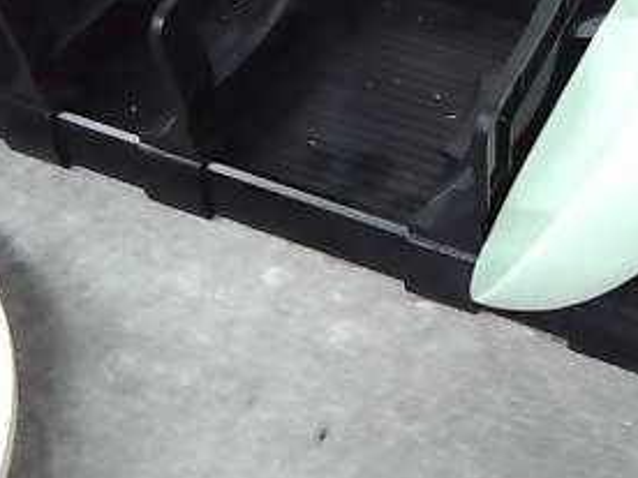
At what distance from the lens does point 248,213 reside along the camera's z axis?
32.6 centimetres

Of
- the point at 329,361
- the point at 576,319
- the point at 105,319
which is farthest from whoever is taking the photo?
the point at 105,319

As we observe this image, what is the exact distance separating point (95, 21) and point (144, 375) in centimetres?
12.6

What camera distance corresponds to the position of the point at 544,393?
28.1 centimetres

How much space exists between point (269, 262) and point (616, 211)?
163 millimetres

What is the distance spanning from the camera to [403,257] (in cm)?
30.1

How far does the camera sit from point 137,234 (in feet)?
1.11

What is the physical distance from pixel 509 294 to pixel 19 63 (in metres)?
0.19

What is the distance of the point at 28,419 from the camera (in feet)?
1.01

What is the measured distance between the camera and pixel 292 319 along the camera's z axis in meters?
0.31

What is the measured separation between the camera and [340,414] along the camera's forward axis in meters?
0.29

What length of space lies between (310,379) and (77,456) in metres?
0.07

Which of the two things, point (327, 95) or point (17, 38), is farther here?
point (327, 95)

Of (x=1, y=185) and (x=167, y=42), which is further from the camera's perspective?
(x=1, y=185)

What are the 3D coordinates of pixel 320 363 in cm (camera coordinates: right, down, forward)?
(0.0, 3.6, 29.9)

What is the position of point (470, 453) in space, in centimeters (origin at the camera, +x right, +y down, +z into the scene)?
(4.0, 5.8, 27.5)

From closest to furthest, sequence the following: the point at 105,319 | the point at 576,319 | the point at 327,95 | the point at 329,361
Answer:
the point at 576,319 → the point at 329,361 → the point at 105,319 → the point at 327,95

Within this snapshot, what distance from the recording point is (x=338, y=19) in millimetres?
370

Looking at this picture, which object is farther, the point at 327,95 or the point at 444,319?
the point at 327,95

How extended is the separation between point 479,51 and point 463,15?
1.7cm

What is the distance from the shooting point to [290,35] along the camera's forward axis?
0.36m

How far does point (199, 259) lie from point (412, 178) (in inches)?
2.77

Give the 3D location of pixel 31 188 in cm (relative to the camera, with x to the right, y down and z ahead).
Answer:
(-9.4, -1.6, 35.7)
